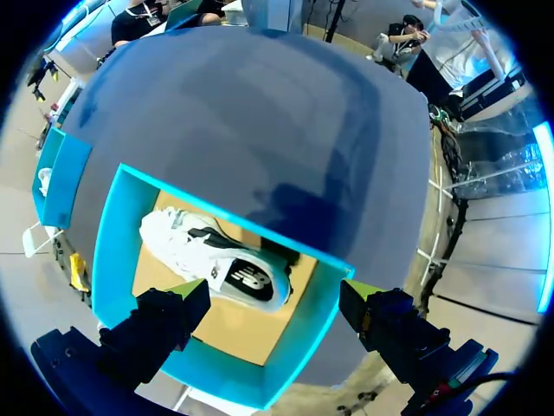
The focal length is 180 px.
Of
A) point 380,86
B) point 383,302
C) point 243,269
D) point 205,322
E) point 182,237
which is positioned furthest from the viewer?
point 380,86

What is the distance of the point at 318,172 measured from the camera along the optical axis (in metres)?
0.35

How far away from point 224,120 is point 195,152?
3.88 inches

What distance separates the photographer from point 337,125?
368 millimetres

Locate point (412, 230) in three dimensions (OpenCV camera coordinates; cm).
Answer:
(32.9, 4.6, 34.9)

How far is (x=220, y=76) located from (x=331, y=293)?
0.54 m

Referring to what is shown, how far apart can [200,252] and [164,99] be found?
44.3 centimetres

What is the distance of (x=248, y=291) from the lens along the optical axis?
0.900 feet

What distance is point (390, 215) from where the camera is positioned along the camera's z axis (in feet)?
1.15

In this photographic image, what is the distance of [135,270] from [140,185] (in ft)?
0.68

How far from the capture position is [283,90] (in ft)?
1.23

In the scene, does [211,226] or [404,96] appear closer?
[211,226]

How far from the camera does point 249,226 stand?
20.1cm

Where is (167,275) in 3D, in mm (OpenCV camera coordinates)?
(-226, 132, 320)

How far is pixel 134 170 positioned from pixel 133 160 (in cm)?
22.1

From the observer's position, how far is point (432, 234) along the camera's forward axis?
1123 millimetres

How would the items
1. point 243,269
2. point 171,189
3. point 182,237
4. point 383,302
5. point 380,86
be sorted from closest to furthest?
1. point 383,302
2. point 171,189
3. point 182,237
4. point 243,269
5. point 380,86

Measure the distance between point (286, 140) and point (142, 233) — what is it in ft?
1.10

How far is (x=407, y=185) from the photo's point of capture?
0.36m

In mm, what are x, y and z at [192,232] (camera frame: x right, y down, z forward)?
(-130, 32, 266)

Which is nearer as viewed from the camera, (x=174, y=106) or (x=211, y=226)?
(x=211, y=226)

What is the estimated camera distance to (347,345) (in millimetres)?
317

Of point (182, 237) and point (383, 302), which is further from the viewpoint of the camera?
point (182, 237)
